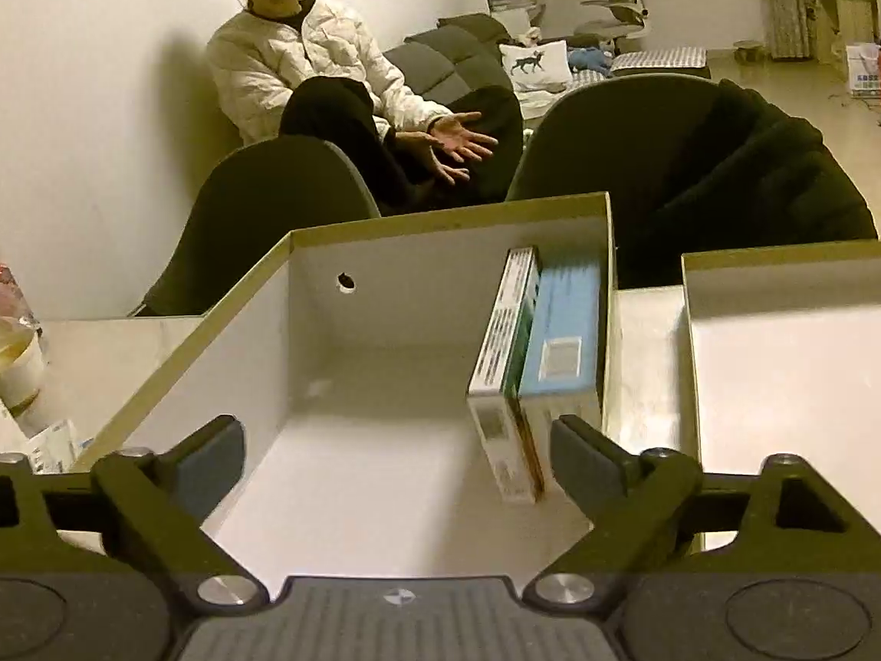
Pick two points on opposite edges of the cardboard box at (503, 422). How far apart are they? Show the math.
Real span ≈ 12.9 cm
Opposite edges: (502, 279), (505, 501)
Span in the image = √((505 − 502)² + (501 − 279)²) = 222 px
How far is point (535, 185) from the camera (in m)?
0.78
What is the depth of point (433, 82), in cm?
211.6
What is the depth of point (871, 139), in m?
2.09
